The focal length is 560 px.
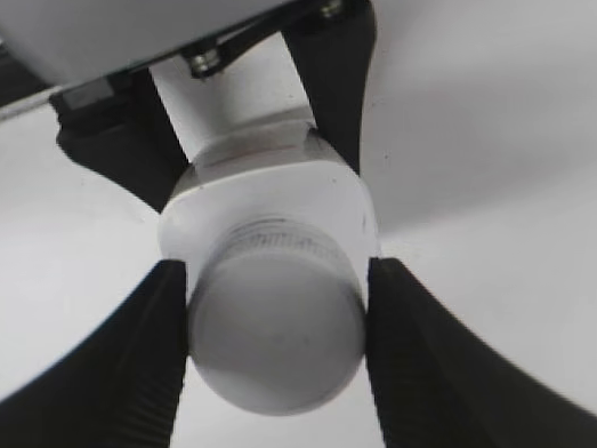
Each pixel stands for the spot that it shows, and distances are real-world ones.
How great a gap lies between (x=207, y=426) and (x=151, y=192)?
147 millimetres

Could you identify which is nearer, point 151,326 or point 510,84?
point 151,326

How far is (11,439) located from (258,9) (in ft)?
0.20

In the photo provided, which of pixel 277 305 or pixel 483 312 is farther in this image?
pixel 483 312

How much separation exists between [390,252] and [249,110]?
87 mm

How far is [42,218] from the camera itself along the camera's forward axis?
24.1 centimetres

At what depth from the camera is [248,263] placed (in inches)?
4.47

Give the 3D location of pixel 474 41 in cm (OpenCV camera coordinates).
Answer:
(7.1, -7.3, 22.3)

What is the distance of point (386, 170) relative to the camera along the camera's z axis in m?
0.24

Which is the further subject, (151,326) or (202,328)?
(202,328)

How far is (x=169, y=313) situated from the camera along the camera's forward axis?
100 millimetres

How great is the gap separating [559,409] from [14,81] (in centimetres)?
14.3

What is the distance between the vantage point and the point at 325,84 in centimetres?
15.9

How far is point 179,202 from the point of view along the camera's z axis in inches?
5.61

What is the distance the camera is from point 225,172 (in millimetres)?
148

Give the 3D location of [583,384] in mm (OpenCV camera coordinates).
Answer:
(129, 72, 266)

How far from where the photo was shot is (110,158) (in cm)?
15.3

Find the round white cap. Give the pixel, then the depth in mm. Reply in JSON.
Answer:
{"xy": [273, 330], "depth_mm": 116}
